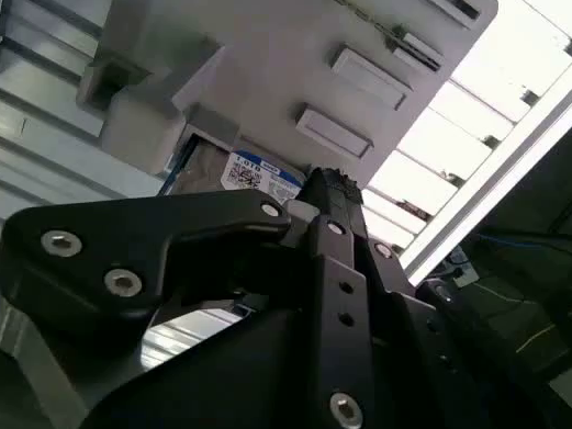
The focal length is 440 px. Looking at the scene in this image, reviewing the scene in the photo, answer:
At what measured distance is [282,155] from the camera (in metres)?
0.332

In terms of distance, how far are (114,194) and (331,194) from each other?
27.2 cm

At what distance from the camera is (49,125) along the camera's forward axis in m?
0.340

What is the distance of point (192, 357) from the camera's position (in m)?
0.070

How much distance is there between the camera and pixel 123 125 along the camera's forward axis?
0.601 feet

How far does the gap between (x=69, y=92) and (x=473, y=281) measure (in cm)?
135.7

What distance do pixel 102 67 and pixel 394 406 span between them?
11.02 inches

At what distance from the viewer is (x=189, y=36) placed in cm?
29.2

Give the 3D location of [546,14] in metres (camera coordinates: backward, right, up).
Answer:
(-0.280, 0.171, 0.132)

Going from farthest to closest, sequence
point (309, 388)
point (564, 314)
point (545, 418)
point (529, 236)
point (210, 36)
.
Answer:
point (564, 314)
point (529, 236)
point (210, 36)
point (545, 418)
point (309, 388)

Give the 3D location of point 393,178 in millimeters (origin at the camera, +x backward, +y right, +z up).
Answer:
(-349, 87, 29)

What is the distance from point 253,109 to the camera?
314 mm

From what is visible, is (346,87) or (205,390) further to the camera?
(346,87)

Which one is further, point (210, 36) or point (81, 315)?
point (210, 36)

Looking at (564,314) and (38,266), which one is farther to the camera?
(564,314)

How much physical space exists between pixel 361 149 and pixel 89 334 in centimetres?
27.5

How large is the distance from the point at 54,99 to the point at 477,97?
311 millimetres

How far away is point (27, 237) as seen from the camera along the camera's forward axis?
0.070 m

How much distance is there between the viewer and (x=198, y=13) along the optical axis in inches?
11.18

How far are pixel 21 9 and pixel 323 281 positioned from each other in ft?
1.035

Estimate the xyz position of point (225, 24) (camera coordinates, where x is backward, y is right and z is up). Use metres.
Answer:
(-0.287, -0.039, 0.124)

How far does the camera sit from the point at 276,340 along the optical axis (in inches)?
3.20

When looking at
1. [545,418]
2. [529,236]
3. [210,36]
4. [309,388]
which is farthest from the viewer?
[529,236]
